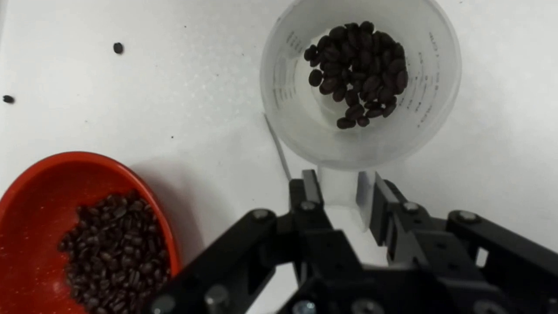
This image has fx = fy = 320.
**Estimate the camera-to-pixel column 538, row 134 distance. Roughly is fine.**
20 cm.

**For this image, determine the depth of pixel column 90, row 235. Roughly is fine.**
26 cm.

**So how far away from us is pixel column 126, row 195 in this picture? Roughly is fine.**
26 cm.

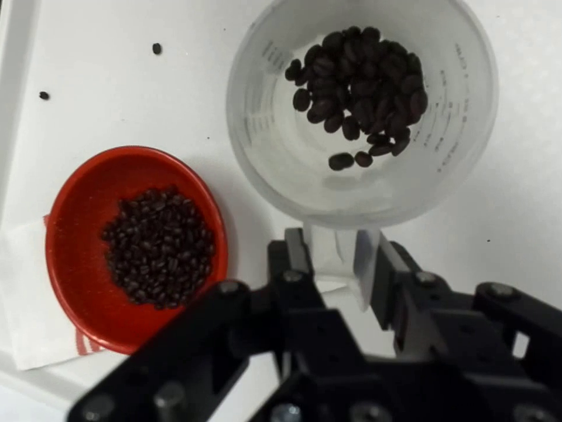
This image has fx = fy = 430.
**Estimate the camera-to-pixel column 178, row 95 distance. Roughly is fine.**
38 cm.

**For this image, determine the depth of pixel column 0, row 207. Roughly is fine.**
43 cm.

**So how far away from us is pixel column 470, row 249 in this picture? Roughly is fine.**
32 cm.

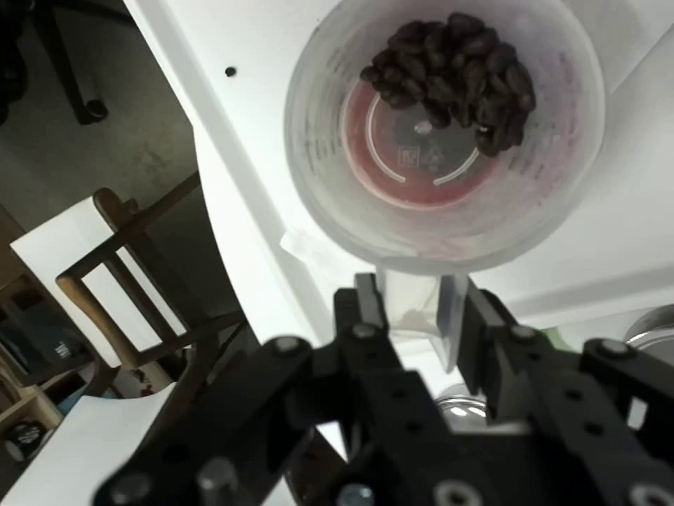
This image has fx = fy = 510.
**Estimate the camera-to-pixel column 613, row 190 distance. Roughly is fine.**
35 cm.

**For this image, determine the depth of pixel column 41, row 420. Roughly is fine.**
146 cm.

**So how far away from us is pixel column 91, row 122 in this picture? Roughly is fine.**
157 cm.

